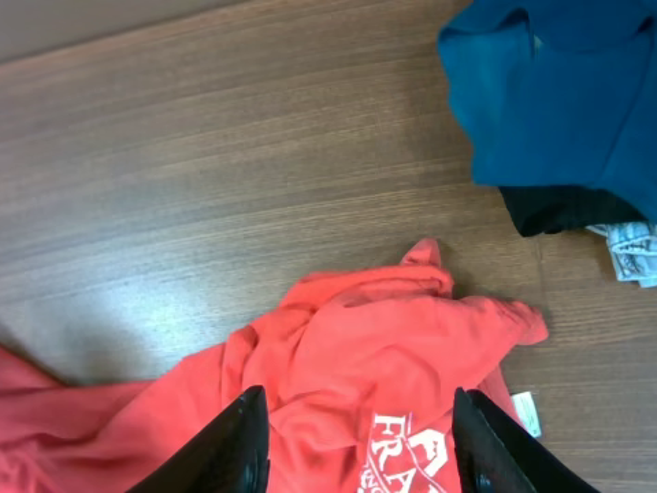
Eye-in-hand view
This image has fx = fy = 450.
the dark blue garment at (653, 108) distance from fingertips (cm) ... 28
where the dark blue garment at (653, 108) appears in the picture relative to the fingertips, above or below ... above
